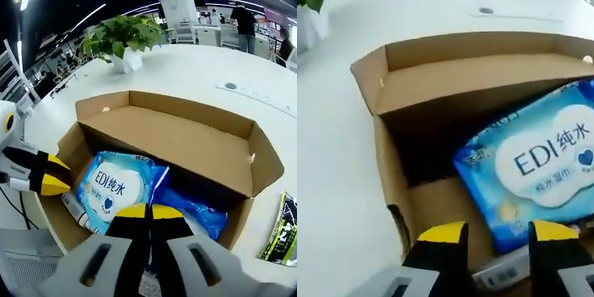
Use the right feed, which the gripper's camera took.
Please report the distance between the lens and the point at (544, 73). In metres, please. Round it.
In this image, the depth of the point at (544, 73) is roughly 0.16 metres.
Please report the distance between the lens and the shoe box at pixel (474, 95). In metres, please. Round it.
In this image, the depth of the shoe box at pixel (474, 95) is roughly 0.14 metres.
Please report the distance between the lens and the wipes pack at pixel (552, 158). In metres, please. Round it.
In this image, the depth of the wipes pack at pixel (552, 158) is roughly 0.14 metres.
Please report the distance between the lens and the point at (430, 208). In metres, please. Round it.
In this image, the depth of the point at (430, 208) is roughly 0.18 metres.
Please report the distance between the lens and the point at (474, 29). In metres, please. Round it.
In this image, the depth of the point at (474, 29) is roughly 0.33 metres.
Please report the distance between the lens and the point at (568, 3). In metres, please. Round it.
In this image, the depth of the point at (568, 3) is roughly 0.48 metres.
